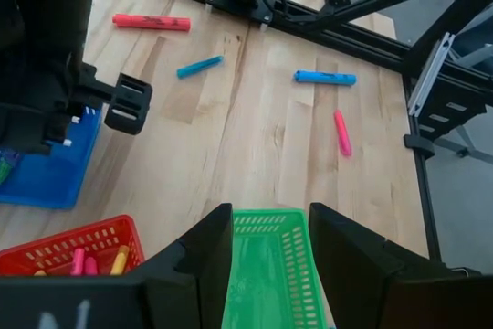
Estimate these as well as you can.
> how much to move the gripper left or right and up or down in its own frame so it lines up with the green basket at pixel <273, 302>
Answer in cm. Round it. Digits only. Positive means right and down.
+2, +21
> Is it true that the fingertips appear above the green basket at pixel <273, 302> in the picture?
yes
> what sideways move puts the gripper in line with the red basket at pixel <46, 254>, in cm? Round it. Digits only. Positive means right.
-20
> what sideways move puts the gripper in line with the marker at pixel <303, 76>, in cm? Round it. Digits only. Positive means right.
+9
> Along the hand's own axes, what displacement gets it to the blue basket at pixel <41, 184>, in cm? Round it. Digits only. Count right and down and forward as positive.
-24, +8, +21
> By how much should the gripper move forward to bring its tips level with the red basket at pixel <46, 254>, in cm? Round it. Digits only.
13
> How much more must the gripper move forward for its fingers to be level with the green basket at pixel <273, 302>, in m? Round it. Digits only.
0.17
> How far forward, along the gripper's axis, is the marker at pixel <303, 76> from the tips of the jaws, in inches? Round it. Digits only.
17
